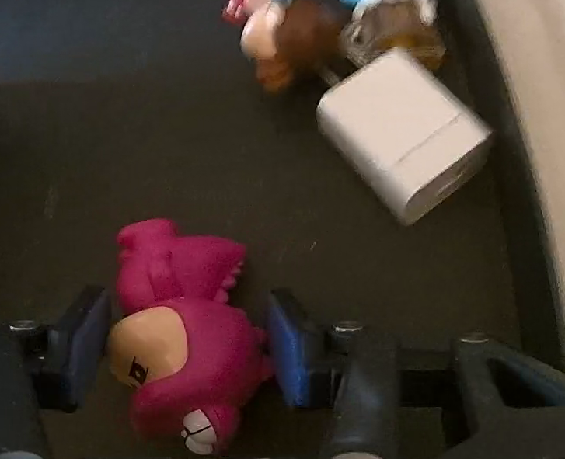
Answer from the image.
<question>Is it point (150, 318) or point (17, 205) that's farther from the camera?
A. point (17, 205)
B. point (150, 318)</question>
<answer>A. point (17, 205)</answer>
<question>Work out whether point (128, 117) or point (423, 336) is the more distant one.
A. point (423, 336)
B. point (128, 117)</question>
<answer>B. point (128, 117)</answer>
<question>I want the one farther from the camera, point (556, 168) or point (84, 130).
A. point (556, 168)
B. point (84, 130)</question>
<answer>B. point (84, 130)</answer>
